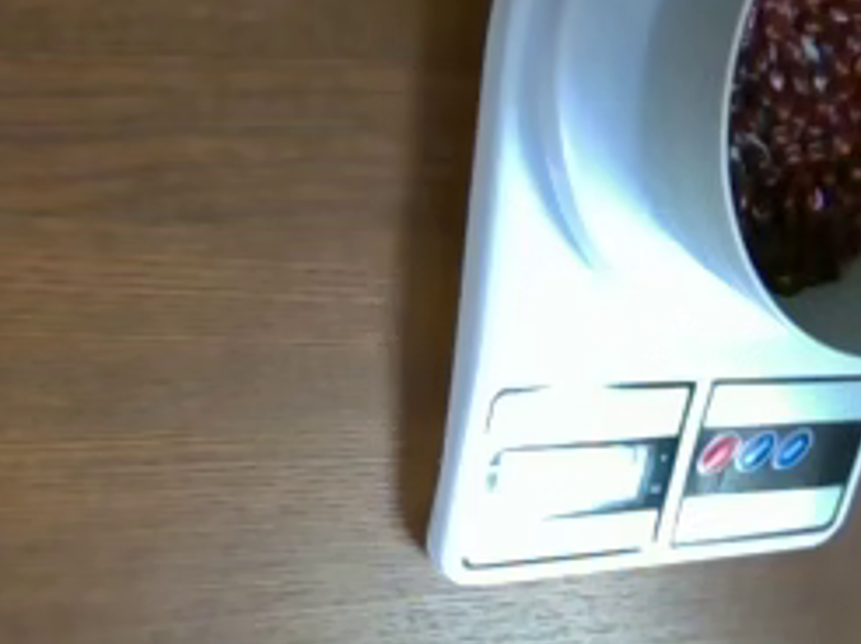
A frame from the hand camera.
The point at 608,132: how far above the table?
1.7 inches
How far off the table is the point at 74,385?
0.0 inches
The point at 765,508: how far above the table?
0.6 inches
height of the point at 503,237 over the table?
0.9 inches
